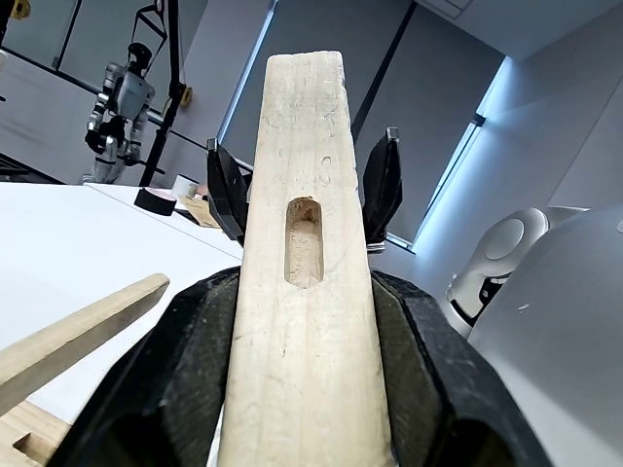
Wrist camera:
- the point at (x=551, y=386) vs the point at (x=384, y=361) closest: point at (x=384, y=361)
- camera depth of the point at (x=596, y=290) (cm): 13.0
- farther one between the point at (x=354, y=377) and the point at (x=297, y=263): point at (x=297, y=263)
- the point at (x=38, y=431) depth estimate (cm): 18.3
- lens-to-point at (x=591, y=324) distance (cm): 12.4
